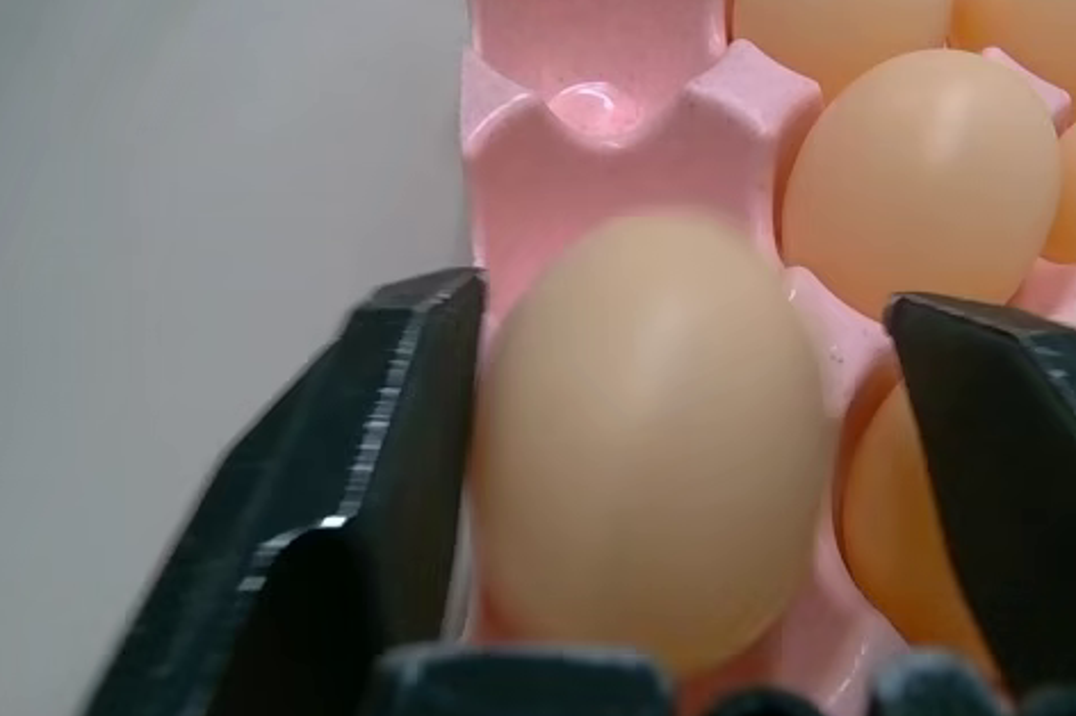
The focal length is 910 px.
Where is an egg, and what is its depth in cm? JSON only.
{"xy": [659, 441], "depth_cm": 8.1}
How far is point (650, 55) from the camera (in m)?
0.17
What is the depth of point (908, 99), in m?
0.13
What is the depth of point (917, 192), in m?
0.13
